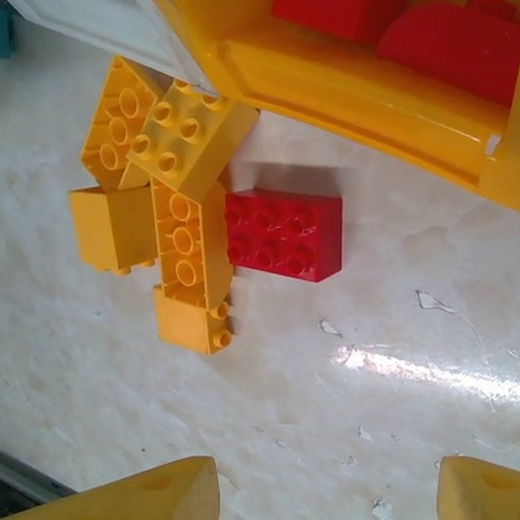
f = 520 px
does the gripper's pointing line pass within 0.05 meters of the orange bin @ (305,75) Nope
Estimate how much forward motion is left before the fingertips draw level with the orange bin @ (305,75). For the fingertips to be even with the orange bin @ (305,75), the arm must advance 0.100 meters.
